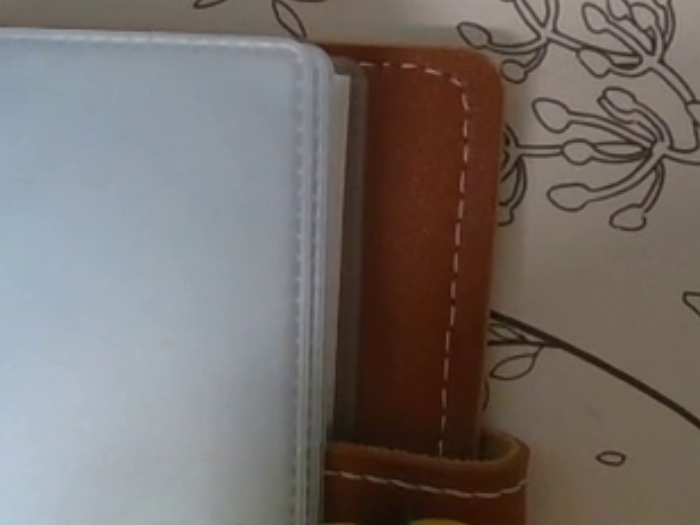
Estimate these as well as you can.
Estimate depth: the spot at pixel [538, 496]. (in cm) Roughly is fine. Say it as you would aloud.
Ten centimetres
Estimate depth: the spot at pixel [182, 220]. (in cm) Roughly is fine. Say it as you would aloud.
Nine centimetres
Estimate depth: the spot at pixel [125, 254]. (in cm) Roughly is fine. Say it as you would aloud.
Nine centimetres
